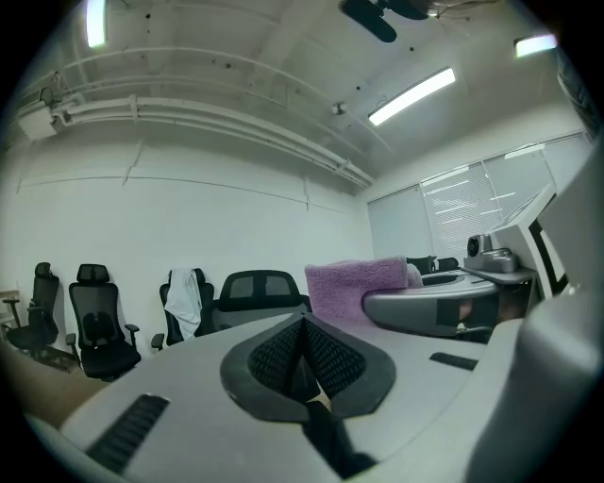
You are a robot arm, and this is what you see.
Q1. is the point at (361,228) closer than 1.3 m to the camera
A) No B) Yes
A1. A

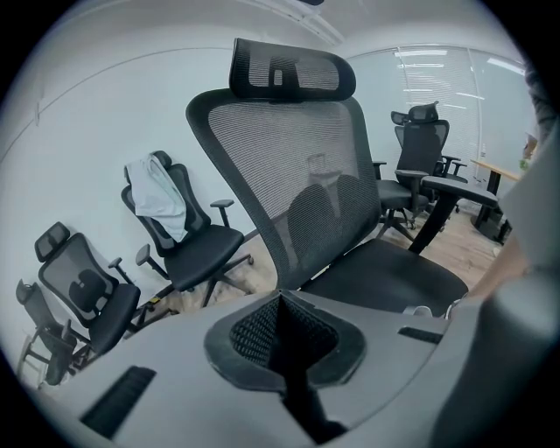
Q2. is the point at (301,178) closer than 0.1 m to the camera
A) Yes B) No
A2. B

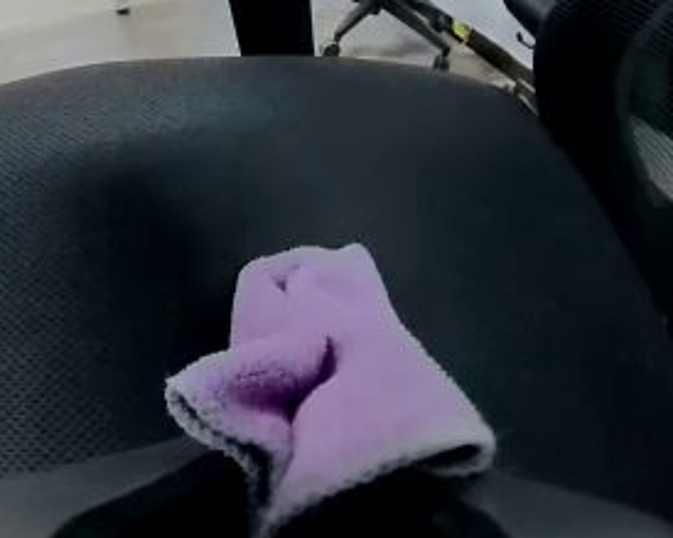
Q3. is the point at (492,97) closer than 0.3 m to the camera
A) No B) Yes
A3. B

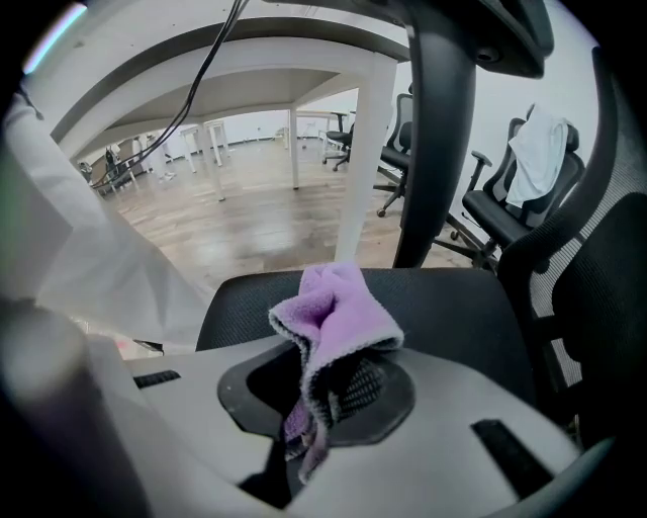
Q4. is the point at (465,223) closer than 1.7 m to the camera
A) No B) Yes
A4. B

